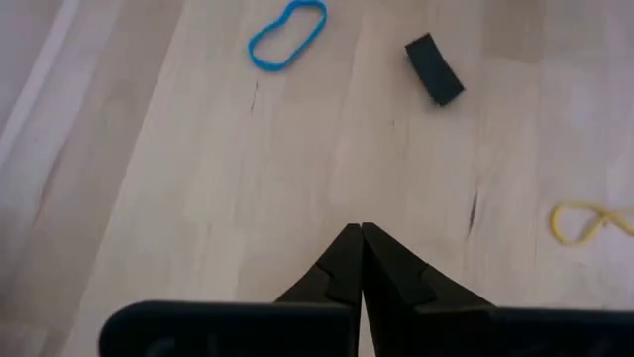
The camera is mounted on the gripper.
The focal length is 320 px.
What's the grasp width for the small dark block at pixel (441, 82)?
2 centimetres
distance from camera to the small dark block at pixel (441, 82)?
22 centimetres
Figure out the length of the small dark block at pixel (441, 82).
5 centimetres
